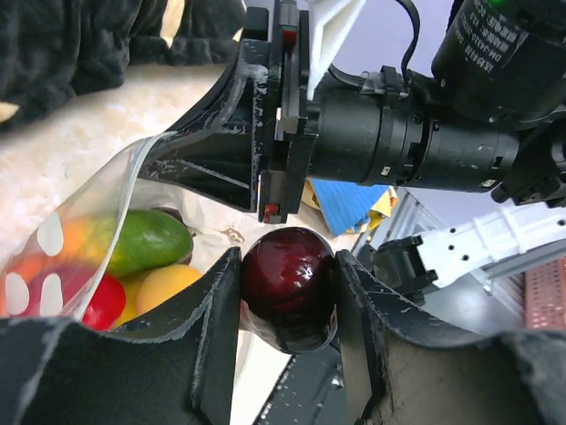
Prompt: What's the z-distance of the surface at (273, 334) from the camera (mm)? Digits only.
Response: 122

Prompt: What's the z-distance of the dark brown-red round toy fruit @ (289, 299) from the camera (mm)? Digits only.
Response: 118

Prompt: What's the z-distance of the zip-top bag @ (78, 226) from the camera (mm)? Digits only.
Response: 215

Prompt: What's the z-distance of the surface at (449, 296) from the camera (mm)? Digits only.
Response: 674

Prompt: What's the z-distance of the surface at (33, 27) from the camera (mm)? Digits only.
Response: 350

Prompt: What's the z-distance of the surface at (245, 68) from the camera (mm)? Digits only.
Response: 145

